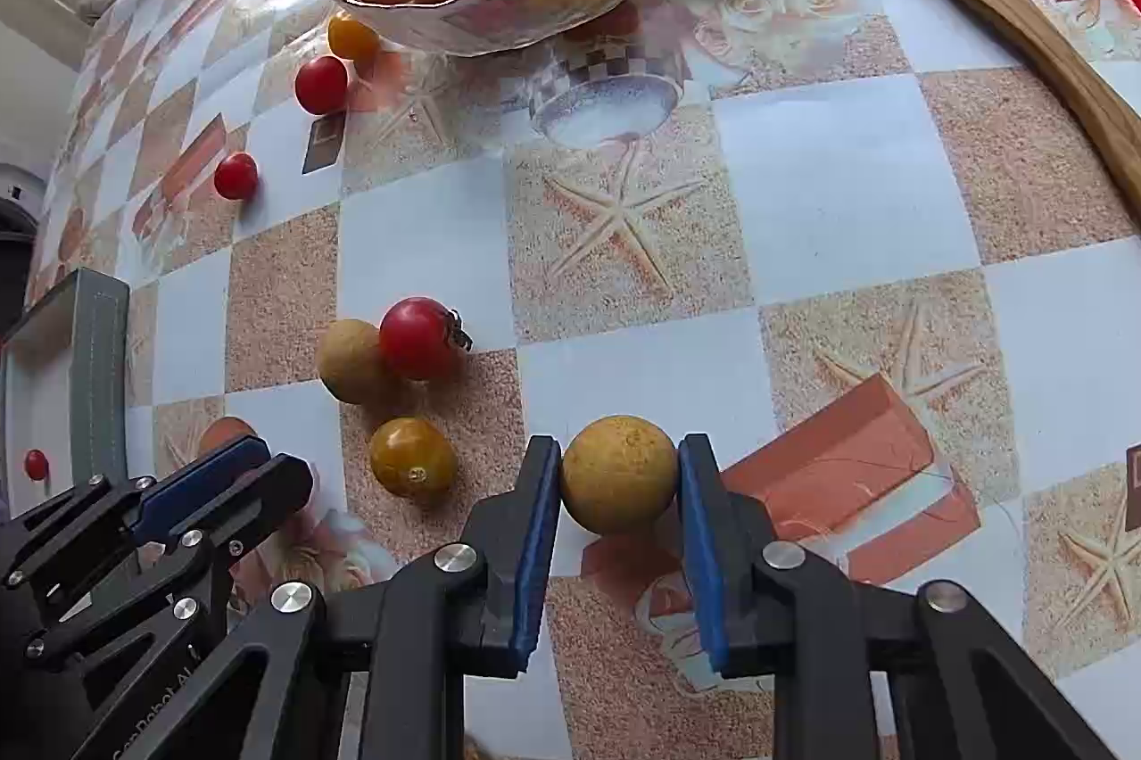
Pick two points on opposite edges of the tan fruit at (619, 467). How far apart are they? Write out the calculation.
True span ~ 2.5 cm
Edge pixels: (619, 416), (619, 532)
Apparent span = 532 - 416 = 116 px
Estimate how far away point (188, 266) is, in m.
0.20
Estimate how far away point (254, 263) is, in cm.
18.4
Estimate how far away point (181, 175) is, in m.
0.21
